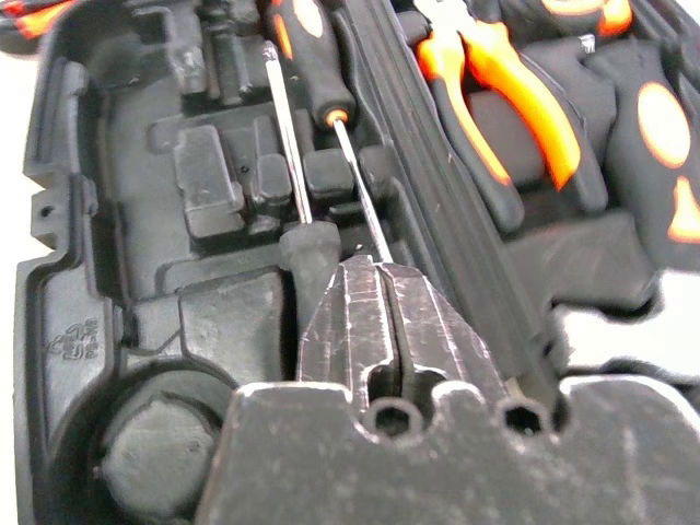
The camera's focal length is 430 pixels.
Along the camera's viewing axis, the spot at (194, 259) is 15.1 cm out.
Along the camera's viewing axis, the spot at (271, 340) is 11.9 cm out.
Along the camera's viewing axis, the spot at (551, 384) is 11.3 cm out.
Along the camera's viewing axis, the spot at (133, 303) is 13.5 cm out.
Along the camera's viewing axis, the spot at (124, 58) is 18.6 cm out.
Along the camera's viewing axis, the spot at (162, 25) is 18.5 cm out.
